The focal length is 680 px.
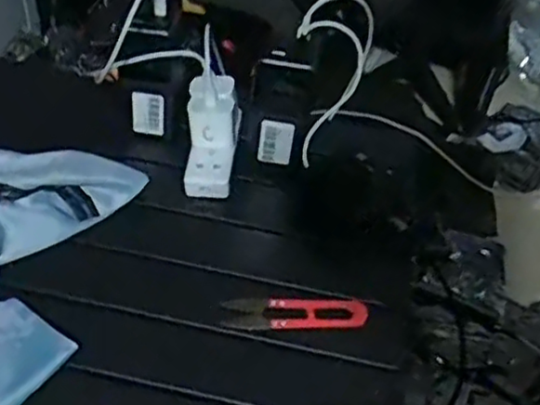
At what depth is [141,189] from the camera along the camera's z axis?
61.5cm

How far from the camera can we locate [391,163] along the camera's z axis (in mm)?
1198

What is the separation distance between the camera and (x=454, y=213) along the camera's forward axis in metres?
1.19

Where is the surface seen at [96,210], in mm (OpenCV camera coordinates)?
(-158, 7, 609)

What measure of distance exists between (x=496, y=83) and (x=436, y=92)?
137 mm

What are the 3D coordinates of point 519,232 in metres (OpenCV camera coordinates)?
(0.435, 0.053, 1.210)

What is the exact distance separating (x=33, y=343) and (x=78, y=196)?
158 mm

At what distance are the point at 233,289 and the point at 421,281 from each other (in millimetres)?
518

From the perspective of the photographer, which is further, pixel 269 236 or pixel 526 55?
pixel 526 55

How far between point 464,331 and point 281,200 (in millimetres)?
417

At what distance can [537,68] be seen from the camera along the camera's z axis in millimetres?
1423

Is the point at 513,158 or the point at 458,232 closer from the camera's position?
the point at 458,232

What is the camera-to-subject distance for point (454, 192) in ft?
3.96

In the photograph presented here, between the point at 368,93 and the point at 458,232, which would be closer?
the point at 458,232

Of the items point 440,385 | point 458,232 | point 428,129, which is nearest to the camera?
point 440,385

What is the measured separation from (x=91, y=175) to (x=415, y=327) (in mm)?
497

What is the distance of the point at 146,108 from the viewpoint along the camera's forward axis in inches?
25.57

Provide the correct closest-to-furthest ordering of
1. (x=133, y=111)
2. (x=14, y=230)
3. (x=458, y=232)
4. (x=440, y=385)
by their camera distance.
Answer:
(x=14, y=230), (x=133, y=111), (x=440, y=385), (x=458, y=232)

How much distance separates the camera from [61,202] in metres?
0.61

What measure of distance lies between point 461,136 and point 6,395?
3.390 feet

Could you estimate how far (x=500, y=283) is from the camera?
110.8 cm

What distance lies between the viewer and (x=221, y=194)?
2.067 feet

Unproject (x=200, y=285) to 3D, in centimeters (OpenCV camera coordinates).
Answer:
(-5.9, 7.0, 56.8)
